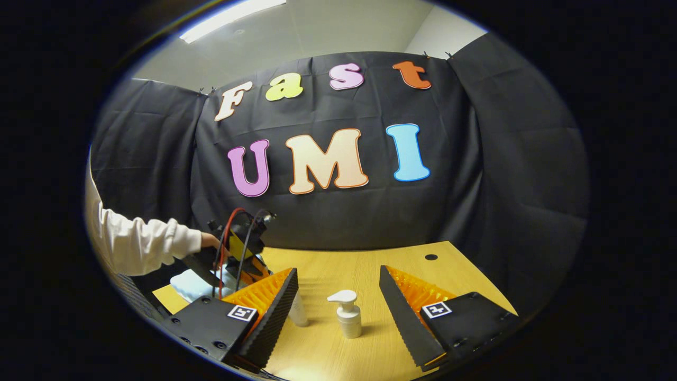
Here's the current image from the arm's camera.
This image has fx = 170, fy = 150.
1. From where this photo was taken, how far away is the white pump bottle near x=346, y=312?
It's roughly 23.4 centimetres from the lens.
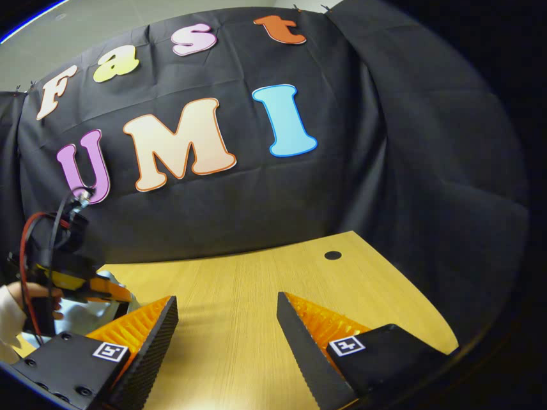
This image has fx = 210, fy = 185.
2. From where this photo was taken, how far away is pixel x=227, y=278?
It's roughly 60.5 centimetres from the lens.
